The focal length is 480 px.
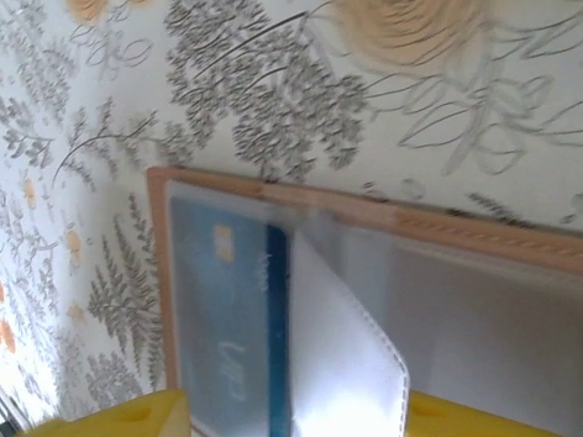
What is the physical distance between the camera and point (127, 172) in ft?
0.647

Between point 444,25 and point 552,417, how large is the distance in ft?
0.275

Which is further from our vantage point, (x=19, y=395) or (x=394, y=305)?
(x=19, y=395)

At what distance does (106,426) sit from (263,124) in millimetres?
92

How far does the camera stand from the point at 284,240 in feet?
0.455

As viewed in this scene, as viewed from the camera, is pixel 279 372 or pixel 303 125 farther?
pixel 279 372

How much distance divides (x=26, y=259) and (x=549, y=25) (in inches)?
12.40

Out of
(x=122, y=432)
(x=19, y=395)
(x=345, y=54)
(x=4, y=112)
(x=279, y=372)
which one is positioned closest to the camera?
(x=122, y=432)

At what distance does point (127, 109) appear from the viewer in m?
0.188

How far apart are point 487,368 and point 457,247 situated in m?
0.028

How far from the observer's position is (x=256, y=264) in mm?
150

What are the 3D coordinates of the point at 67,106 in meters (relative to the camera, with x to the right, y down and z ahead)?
(-0.106, -0.053, 0.224)

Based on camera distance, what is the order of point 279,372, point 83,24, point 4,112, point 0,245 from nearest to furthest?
point 279,372, point 83,24, point 4,112, point 0,245

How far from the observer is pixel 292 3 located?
0.410 ft

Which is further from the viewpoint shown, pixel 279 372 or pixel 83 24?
pixel 83 24

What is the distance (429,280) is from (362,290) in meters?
0.019

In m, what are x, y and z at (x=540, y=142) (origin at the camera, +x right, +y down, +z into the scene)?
(0.047, -0.014, 0.092)

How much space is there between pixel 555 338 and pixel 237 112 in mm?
102

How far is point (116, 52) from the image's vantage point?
7.30 inches

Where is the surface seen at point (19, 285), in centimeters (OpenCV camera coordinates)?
(-19.1, 4.7, 32.9)

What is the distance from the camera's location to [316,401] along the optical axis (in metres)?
0.131

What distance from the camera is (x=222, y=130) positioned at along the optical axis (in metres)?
0.152

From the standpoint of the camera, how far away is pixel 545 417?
0.101m
